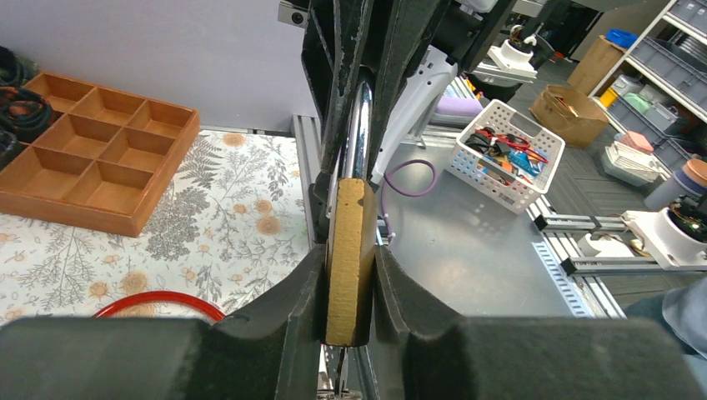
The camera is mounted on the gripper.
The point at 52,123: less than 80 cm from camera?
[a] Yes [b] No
a
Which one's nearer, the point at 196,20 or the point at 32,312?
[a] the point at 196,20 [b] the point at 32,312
b
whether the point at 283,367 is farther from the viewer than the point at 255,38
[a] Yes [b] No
b
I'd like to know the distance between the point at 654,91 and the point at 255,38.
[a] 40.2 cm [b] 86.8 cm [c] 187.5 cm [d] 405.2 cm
d
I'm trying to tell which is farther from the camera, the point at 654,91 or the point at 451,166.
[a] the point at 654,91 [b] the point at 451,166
a
